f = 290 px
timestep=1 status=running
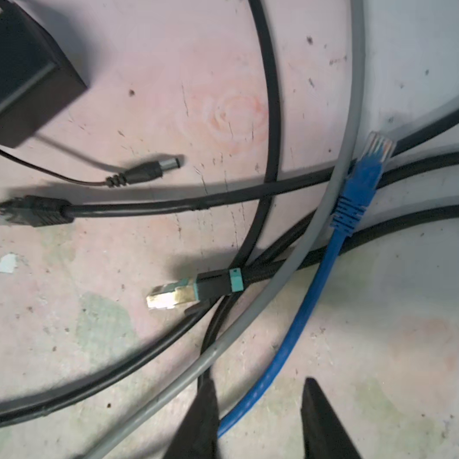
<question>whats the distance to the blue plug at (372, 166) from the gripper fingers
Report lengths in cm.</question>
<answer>I'd put it at 9.8 centimeters.</answer>
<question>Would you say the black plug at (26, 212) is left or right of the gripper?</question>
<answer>Left, I think.</answer>
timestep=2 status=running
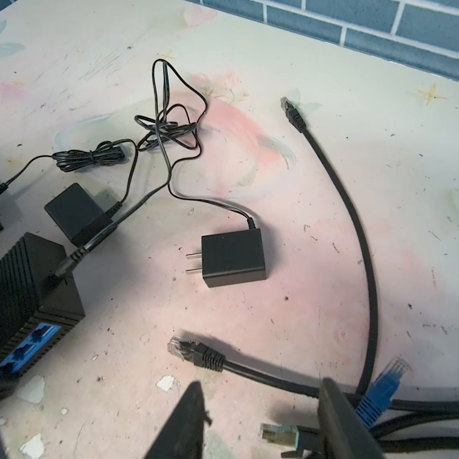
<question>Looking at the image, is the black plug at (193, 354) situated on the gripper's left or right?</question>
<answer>From what I can see, left.</answer>
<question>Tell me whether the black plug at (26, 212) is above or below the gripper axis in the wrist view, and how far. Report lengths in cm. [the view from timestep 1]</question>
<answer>That's 3.1 centimeters up, gripper frame.</answer>
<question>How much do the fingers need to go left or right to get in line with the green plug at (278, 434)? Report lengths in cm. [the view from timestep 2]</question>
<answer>1.6 centimeters to the right or so.</answer>
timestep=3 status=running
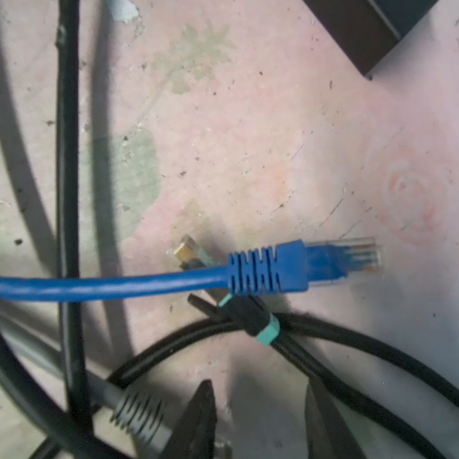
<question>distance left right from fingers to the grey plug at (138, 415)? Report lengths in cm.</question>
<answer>3.6 centimeters to the left, roughly.</answer>
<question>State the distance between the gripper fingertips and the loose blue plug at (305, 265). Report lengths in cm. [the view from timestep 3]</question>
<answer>roughly 4.6 centimeters</answer>
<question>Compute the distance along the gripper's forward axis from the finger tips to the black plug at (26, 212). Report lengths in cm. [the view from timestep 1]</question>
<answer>Looks like 6.8 centimeters.</answer>
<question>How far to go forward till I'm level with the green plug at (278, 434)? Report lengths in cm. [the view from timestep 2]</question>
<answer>Approximately 5.1 centimeters.</answer>
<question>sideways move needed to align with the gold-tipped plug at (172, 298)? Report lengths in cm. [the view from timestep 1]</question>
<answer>Roughly 3.8 centimeters to the left for the gold-tipped plug at (172, 298).</answer>
